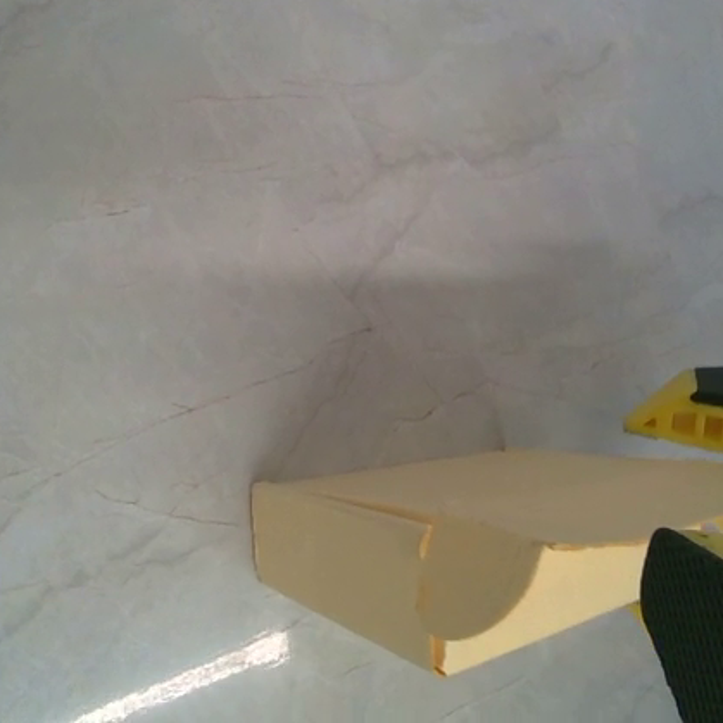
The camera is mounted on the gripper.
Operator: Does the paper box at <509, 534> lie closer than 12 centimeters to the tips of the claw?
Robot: yes
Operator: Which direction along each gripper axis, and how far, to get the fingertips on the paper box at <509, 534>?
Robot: 5.0 centimeters to the right; 5.2 centimeters down; 5.9 centimeters forward
